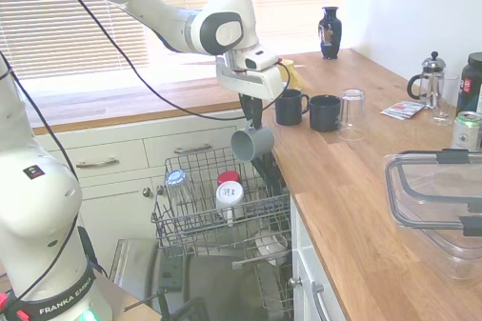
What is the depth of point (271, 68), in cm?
84.3
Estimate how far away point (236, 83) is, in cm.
91.7
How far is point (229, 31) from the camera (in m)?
0.766
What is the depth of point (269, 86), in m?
0.835
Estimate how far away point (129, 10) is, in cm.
71.9
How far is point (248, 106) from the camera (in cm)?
94.4
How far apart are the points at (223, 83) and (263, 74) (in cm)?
16.7
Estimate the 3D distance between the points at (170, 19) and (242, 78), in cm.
21.2
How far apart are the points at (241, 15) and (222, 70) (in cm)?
18.0
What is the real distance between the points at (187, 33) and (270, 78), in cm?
20.1
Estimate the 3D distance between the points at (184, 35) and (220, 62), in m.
0.169
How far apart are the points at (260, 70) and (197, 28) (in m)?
0.168
